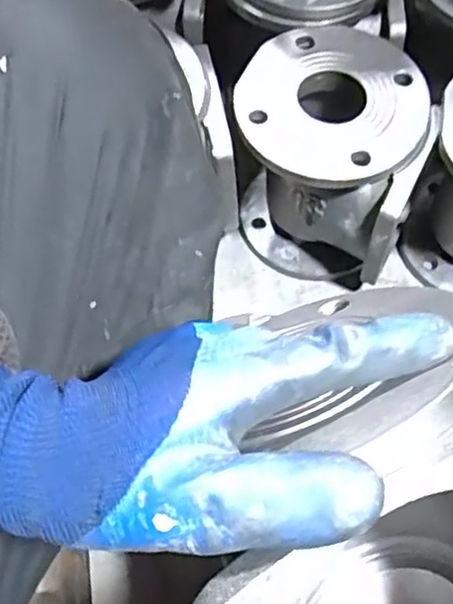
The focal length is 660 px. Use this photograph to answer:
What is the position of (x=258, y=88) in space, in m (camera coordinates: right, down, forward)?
(0.031, -0.197, 0.620)

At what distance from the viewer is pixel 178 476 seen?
0.209 metres

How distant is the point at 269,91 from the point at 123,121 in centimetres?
34.0

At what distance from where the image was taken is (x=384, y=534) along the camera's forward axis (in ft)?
1.274

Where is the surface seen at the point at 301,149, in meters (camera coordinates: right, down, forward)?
(0.068, -0.136, 0.594)

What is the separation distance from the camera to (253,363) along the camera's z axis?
0.236 meters

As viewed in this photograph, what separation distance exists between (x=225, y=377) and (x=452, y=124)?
46.6 centimetres

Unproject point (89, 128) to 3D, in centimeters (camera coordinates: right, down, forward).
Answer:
(-6.1, -7.7, 30.5)

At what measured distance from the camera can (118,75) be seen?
12.15 inches

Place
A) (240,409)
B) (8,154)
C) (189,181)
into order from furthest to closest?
(189,181)
(8,154)
(240,409)

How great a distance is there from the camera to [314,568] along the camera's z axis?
39.2cm

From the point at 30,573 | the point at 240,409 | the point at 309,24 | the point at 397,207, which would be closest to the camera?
the point at 240,409

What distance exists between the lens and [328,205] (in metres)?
0.639

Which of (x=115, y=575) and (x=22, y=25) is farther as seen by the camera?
(x=115, y=575)

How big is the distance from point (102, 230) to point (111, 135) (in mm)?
44

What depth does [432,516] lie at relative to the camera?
1.205ft

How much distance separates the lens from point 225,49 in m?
0.720

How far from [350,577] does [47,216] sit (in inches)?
10.81

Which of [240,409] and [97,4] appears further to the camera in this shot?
[97,4]

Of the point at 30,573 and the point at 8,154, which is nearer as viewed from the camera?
the point at 8,154

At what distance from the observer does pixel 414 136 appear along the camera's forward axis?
592mm

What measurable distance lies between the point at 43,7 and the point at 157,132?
7.1 cm

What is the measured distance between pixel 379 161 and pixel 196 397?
1.380 ft
